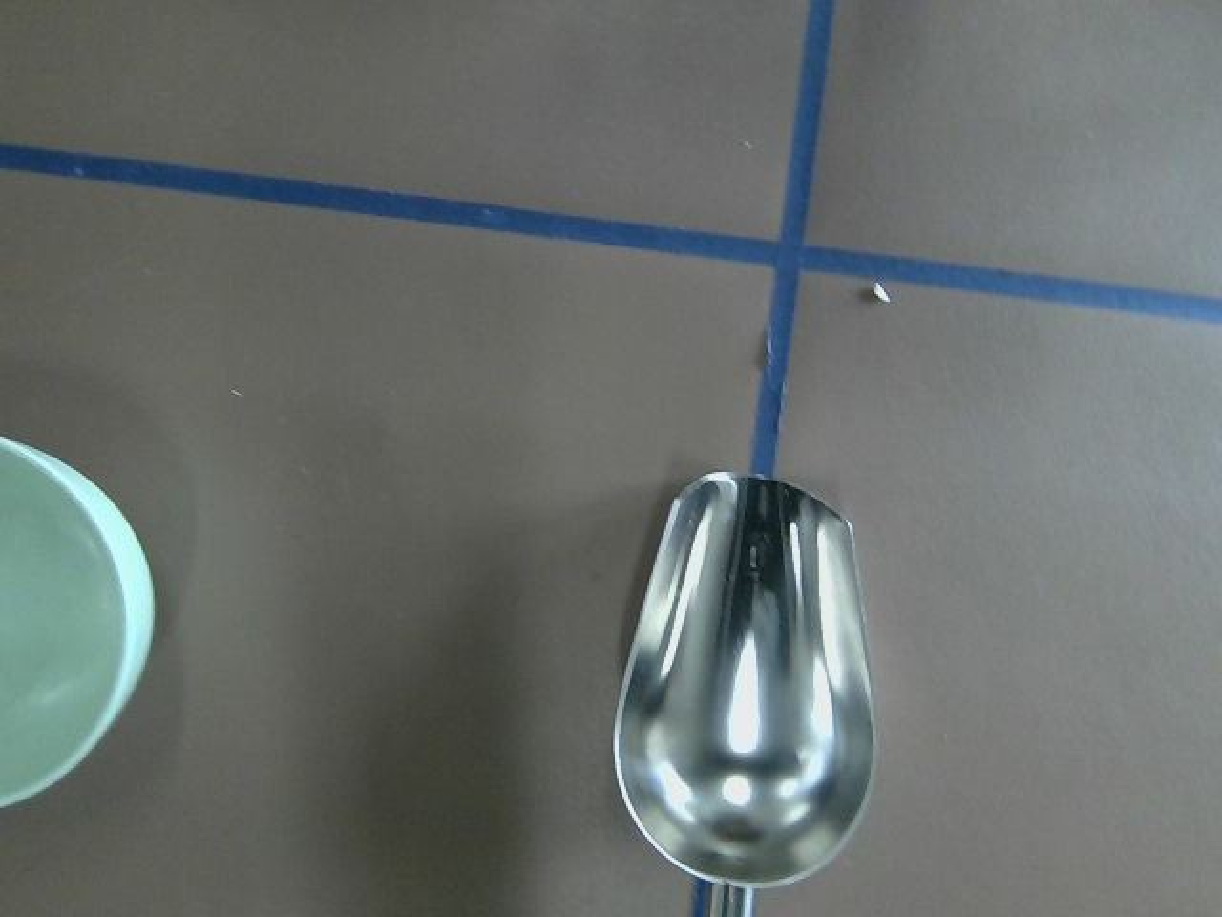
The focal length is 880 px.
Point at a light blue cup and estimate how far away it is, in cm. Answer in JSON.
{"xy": [73, 568], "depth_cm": 36.0}
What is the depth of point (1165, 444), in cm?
36.4
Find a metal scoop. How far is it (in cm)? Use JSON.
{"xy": [745, 717], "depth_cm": 33.7}
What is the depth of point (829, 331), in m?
0.361
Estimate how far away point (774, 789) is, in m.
0.334
